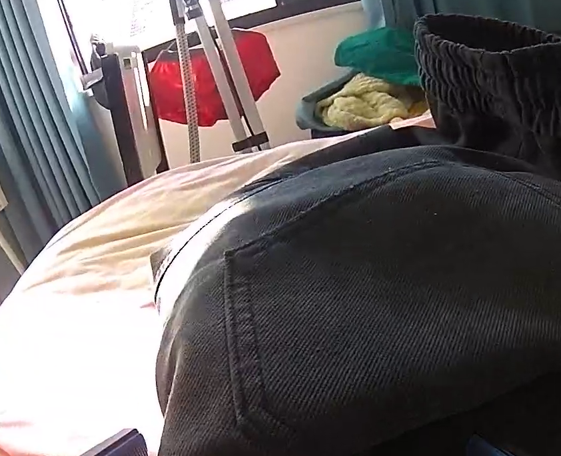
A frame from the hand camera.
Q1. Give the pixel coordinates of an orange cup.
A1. I can't spot any orange cup.

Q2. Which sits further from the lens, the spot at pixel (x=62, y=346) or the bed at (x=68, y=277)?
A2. Farther: the bed at (x=68, y=277)

